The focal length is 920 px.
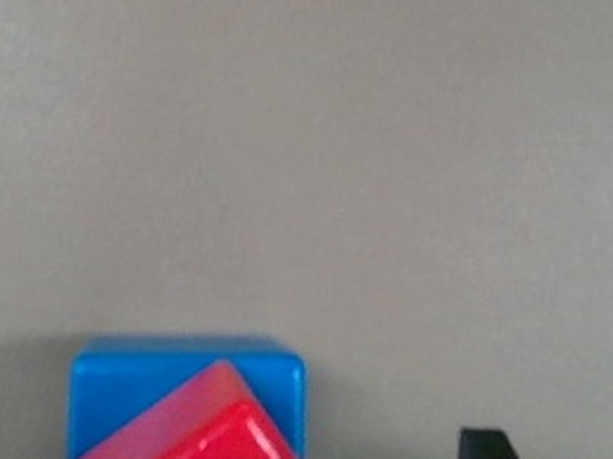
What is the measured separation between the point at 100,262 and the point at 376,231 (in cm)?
7.4

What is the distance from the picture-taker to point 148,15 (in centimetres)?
24.2

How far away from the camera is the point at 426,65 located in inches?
10.04

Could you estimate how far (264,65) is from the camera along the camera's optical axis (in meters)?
0.247

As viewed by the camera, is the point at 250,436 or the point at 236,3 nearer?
the point at 250,436

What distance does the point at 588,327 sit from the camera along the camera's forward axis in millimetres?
261

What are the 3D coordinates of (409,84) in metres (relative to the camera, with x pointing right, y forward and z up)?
(0.028, 0.254, 0.040)

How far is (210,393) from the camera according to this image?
171 mm

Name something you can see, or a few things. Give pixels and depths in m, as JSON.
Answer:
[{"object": "blue block", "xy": [119, 393], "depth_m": 0.193}]

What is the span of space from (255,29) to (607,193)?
10.9 cm

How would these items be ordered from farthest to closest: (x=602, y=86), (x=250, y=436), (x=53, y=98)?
(x=602, y=86), (x=53, y=98), (x=250, y=436)

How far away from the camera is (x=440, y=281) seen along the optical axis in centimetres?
25.5

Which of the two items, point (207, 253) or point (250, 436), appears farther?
point (207, 253)

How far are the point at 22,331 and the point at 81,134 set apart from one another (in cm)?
5.3

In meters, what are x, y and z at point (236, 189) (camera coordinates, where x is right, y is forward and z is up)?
(-0.019, 0.246, 0.011)

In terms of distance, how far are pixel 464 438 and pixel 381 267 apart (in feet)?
0.343

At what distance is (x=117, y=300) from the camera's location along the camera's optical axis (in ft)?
0.787

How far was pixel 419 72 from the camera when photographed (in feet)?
0.836
